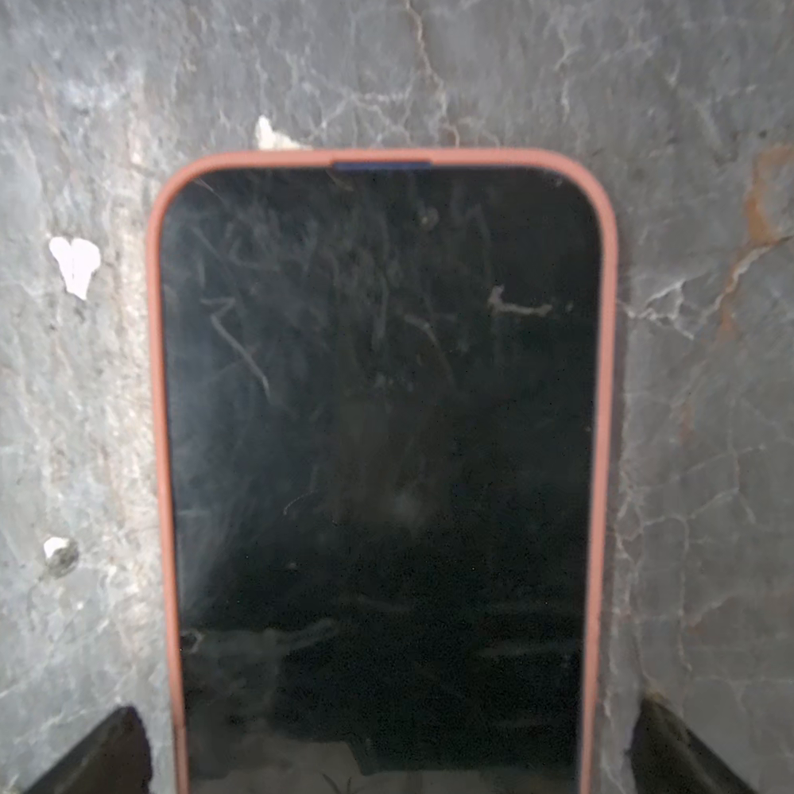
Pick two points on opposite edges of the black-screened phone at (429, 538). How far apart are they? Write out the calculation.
Real size ≈ 7.6 cm
Edges: (160, 538), (610, 538)
Size in the image = 610 - 160 = 450 px
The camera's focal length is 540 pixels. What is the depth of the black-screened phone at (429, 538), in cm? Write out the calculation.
Distance = focal length · real size / size in the image = 540 · 7.6 / 450 = 9.1 cm
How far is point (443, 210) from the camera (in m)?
0.085
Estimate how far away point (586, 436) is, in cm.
8.9
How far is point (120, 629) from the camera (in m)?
0.104
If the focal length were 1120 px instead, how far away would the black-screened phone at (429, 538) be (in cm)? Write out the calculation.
Distance = focal length · real size / size in the image = 1120 · 7.6 / 450 = 18.9 cm
